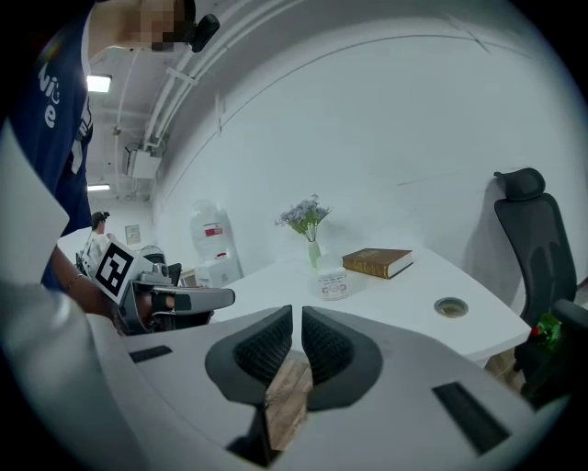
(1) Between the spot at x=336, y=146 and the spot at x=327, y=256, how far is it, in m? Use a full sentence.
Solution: Measured in 3D, the distance from the spot at x=327, y=256 to the spot at x=336, y=146 is 0.659 m.
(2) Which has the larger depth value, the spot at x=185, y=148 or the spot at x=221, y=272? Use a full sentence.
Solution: Of the spot at x=185, y=148 and the spot at x=221, y=272, the one with the larger depth is the spot at x=185, y=148.
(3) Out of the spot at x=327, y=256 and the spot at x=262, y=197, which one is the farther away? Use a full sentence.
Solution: Comparing the spot at x=327, y=256 with the spot at x=262, y=197, the object at greater depth is the spot at x=262, y=197.
